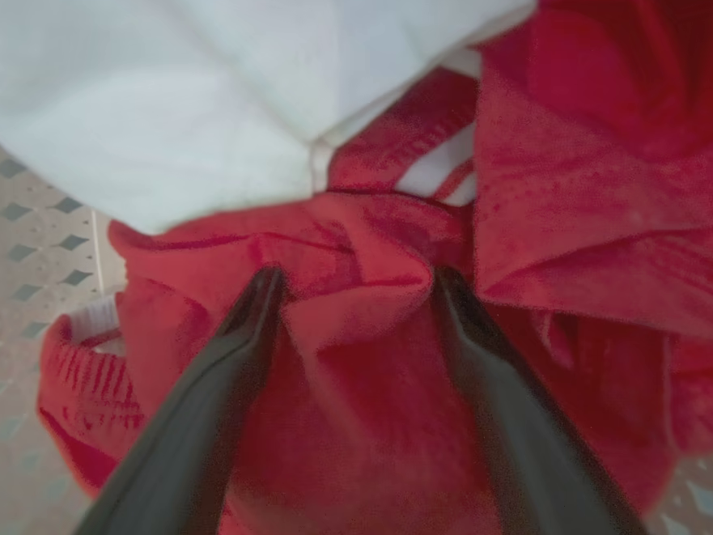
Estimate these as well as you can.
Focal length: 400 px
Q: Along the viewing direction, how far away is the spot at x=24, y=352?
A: 129 mm.
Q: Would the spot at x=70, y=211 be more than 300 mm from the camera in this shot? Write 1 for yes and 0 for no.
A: 0
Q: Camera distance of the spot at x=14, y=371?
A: 126 mm.
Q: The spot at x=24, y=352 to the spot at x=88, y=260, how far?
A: 37 mm.
